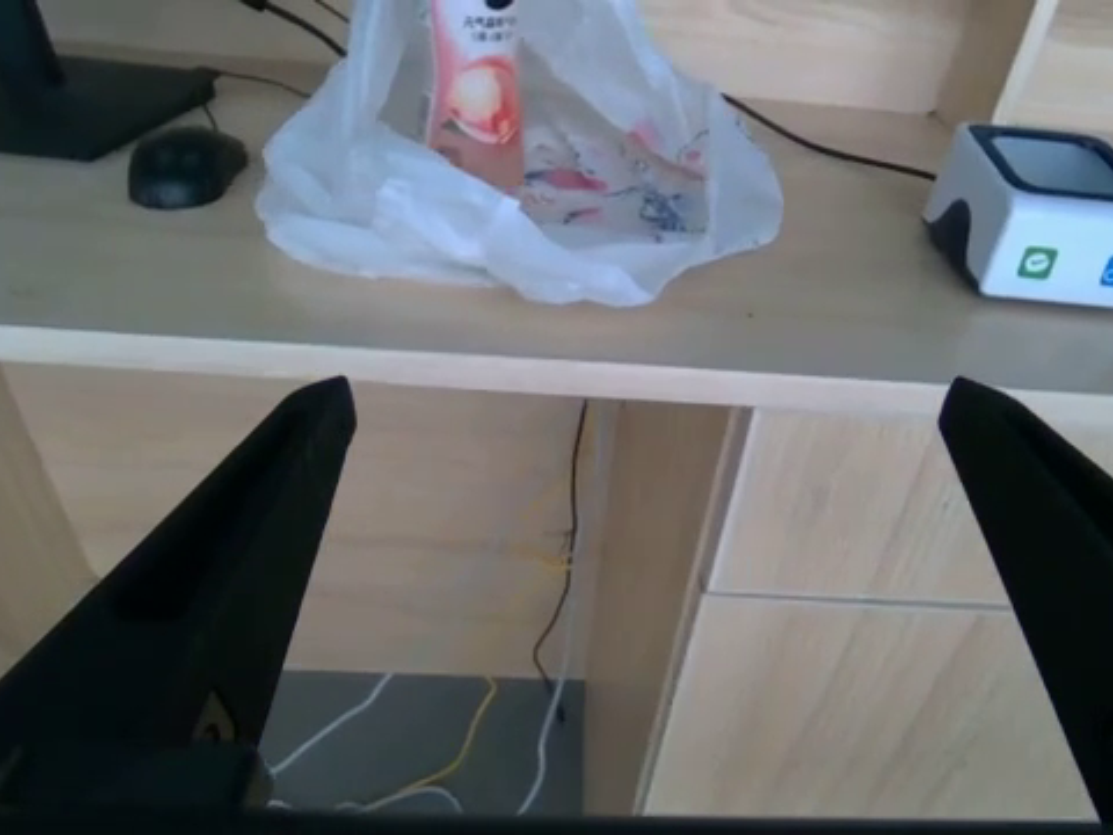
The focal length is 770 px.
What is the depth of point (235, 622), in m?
0.09
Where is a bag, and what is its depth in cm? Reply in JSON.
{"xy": [652, 195], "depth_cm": 50.0}
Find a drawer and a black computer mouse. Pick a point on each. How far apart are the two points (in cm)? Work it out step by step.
Drawer: at (854, 525), depth ≈ 42.0 cm
Black computer mouse: at (188, 161), depth ≈ 45.0 cm
Gap in the image plane ≈ 43.8 cm
Depth gap = 45.0 - 42.0 = 3.0 cm
Distance = √(gap in the image plane² + depth gap²) = √(43.8² + 3.0²) = 43.9 cm
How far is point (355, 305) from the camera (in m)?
0.37
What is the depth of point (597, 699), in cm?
102.5
